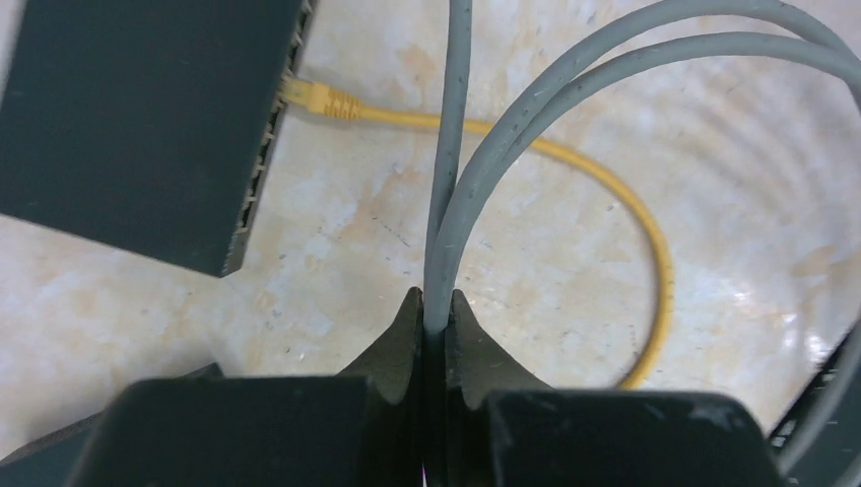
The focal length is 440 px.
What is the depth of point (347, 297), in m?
0.217
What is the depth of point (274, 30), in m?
0.177
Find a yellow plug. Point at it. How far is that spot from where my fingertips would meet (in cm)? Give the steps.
Where the fingertips would meet: pixel (437, 300), depth ≈ 14.9 cm
Yellow plug: pixel (327, 101), depth ≈ 19.0 cm
Forward = object depth − fingertip depth = 19.0 − 14.9 = 4.1 cm
Right of the fingertips ≈ -4.8 cm
Down from the fingertips ≈ -8.1 cm
Total distance = √(forward² + right² + down²) = √(4.1² + (-4.8)² + (-8.1)²) = 10.3 cm
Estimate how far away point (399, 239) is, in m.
0.216
